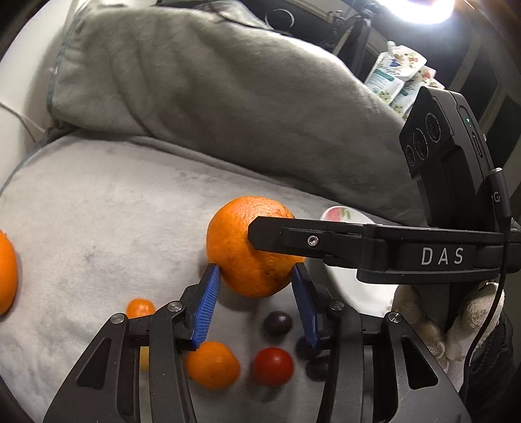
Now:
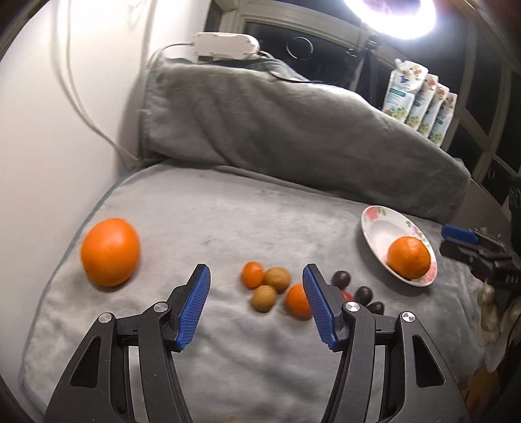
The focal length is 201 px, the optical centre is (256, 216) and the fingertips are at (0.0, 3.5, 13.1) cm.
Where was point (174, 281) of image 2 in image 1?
[50, 315]
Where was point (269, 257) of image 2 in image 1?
[172, 285]
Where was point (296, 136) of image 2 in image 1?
[238, 99]
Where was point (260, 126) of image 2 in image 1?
[189, 83]
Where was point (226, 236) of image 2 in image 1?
[115, 248]
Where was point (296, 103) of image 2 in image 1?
[245, 53]
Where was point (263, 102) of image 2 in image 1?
[198, 50]
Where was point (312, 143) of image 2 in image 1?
[260, 111]
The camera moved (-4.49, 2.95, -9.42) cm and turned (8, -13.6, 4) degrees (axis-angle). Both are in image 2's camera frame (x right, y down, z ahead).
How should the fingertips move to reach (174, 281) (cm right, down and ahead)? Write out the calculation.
Match in image 1: (50, 315)
Lens distortion: too large to triangulate
Estimated depth ~ 18.9 cm
Right of the camera ~ -8.5 cm
Down from the camera ~ 6.8 cm
Offset = (right, down, depth) - fingertips = (-8.5, 6.8, 18.9) - (0.0, 3.5, 13.1) = (-8.5, 3.3, 5.8) cm
Would the fingertips close on that exact spot? no
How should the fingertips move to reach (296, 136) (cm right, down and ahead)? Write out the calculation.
Match in image 1: (238, 99)
Lens distortion: too large to triangulate
Estimated depth ~ 31.4 cm
Right of the camera ~ 6.7 cm
Down from the camera ~ -13.4 cm
Offset = (right, down, depth) - fingertips = (6.7, -13.4, 31.4) - (0.0, 3.5, 13.1) = (6.7, -16.9, 18.3) cm
Would the fingertips close on that exact spot? no
